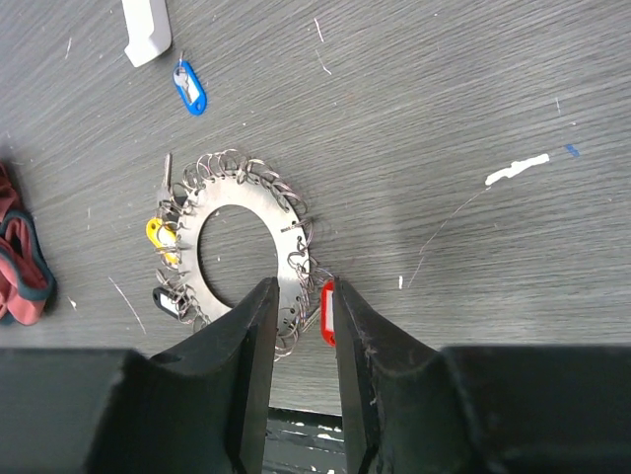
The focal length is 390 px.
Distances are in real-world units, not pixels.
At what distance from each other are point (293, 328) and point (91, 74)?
32.9 centimetres

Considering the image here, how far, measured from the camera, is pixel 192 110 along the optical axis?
316 mm

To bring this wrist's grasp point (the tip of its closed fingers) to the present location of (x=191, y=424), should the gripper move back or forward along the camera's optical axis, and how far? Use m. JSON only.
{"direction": "back", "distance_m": 0.096}

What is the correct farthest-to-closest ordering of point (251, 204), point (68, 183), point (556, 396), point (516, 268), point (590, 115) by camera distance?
point (68, 183), point (251, 204), point (516, 268), point (590, 115), point (556, 396)

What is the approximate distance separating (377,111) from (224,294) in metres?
0.193

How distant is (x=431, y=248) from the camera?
0.755 feet

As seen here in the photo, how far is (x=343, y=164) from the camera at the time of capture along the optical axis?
25.3 cm

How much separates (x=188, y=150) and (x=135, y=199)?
9.1 centimetres

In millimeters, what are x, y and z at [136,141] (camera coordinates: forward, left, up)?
(365, 164, 94)

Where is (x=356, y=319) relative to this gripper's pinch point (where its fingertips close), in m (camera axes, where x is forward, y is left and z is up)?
(-0.049, -0.014, -0.002)

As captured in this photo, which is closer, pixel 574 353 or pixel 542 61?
pixel 574 353

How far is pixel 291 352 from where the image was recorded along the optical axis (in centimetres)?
29.8

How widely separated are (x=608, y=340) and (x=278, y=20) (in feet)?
0.895

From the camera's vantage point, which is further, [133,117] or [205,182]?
[133,117]

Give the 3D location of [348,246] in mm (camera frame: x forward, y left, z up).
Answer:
(259, -26, -3)

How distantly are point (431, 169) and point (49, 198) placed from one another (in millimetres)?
462

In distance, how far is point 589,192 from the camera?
18.5cm

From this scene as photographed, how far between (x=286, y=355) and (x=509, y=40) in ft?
0.818

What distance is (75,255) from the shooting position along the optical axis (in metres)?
0.456

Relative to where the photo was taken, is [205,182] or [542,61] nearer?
[542,61]

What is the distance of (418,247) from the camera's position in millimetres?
234

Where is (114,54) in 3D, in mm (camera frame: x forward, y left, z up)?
(364, 186, 177)

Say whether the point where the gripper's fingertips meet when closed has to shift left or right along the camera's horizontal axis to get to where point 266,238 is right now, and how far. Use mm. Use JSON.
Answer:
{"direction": "left", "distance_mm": 31}

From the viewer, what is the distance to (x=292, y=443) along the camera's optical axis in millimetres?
312

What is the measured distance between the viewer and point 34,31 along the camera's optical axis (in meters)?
0.436

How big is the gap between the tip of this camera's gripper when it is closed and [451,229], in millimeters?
114

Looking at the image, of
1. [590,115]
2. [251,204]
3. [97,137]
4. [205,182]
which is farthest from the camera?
[97,137]
